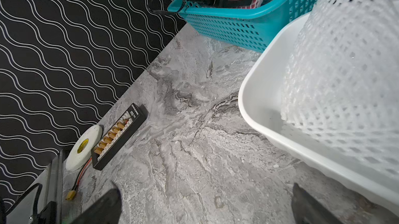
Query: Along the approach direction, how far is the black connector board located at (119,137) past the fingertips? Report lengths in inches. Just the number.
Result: 9.3
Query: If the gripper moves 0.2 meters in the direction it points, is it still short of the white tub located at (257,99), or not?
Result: No.
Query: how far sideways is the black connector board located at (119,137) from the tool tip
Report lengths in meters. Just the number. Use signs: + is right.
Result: -0.193
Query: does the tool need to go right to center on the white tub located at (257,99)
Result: Yes.
